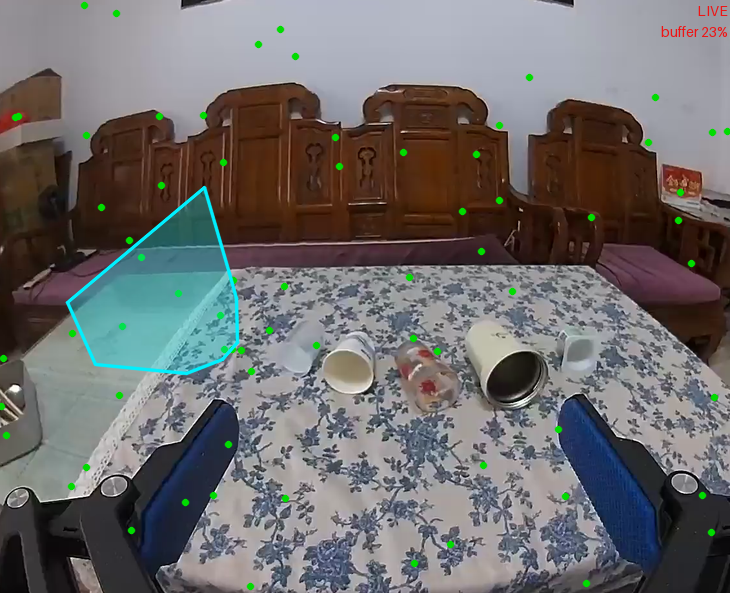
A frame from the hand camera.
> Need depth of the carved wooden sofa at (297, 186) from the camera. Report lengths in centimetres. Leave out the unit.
160.9
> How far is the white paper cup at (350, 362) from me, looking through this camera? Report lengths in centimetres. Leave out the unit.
54.0
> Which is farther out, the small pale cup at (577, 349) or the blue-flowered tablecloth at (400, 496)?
small pale cup
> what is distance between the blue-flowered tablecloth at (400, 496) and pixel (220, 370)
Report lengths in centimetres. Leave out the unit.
36.1
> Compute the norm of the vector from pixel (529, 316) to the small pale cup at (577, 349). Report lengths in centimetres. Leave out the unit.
19.6
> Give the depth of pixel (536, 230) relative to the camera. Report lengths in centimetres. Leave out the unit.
121.5
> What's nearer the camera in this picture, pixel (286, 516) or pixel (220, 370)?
pixel (286, 516)
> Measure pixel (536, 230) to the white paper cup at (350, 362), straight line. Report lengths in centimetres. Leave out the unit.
94.7
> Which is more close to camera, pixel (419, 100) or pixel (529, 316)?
pixel (529, 316)
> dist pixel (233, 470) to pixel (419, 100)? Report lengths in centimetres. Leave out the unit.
154.0
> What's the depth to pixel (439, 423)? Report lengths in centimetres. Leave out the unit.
48.8
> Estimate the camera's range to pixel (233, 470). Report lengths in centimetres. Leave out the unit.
41.7
